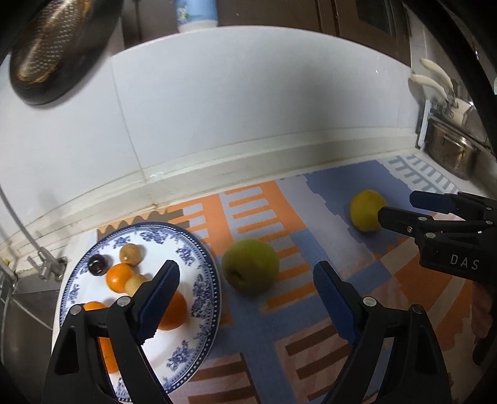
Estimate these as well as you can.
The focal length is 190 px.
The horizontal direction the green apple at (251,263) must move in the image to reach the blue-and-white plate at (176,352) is left.
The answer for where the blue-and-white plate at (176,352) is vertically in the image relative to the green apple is down.
